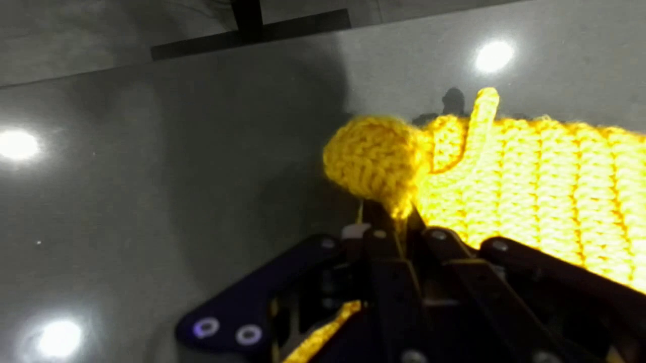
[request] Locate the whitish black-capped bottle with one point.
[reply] I can't answer that: there isn't a whitish black-capped bottle in the photo.
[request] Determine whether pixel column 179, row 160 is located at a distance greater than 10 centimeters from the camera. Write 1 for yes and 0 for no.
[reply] 1
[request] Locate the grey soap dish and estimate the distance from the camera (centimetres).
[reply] This image doesn't seem to have a grey soap dish in it.
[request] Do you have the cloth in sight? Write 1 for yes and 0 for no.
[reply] 1
